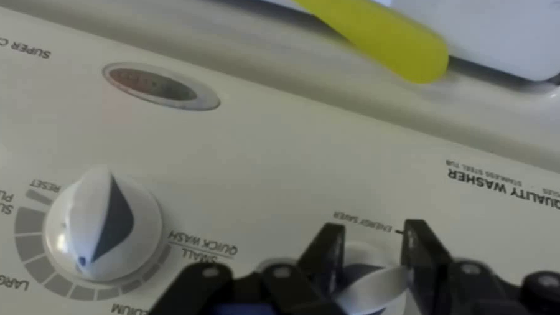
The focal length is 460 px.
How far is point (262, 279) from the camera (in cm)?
11.9
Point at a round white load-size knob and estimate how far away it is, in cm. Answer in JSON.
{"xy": [105, 215], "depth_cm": 14.3}
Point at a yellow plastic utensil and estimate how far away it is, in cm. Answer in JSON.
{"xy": [387, 35], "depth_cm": 20.4}
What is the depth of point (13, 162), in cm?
16.8
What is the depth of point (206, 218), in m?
0.174
